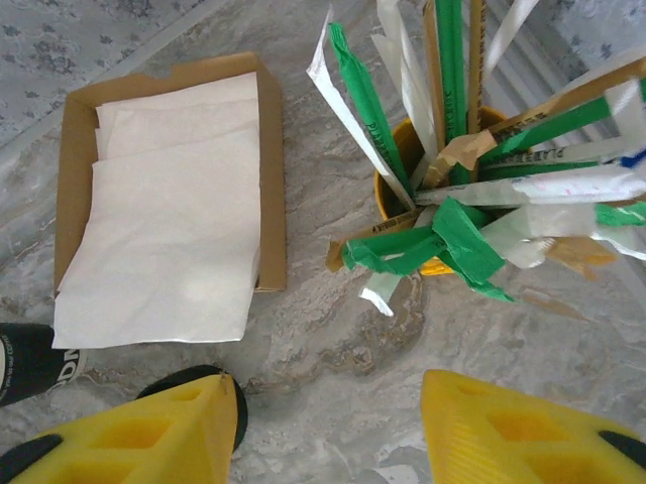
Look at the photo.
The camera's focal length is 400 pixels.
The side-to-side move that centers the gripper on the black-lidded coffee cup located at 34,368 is 263 mm to the left.
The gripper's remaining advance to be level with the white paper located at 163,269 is 235 mm.
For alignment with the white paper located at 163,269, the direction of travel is left.
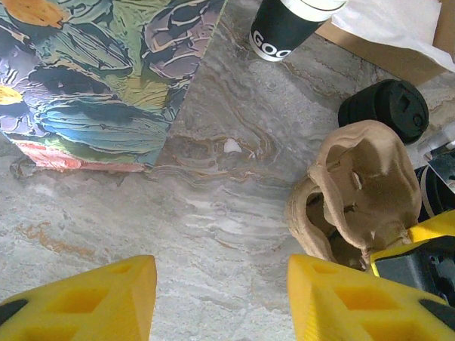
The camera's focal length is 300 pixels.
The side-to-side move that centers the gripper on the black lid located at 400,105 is 219 mm to the right.
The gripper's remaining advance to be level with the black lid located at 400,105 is 287 mm.
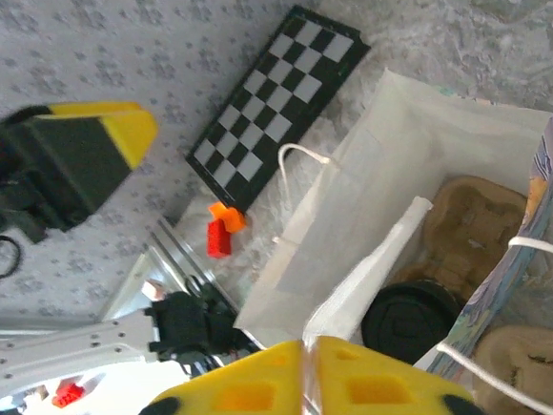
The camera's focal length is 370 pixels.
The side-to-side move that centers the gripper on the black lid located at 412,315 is 88 mm to the right.
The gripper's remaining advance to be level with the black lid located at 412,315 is 175 mm.
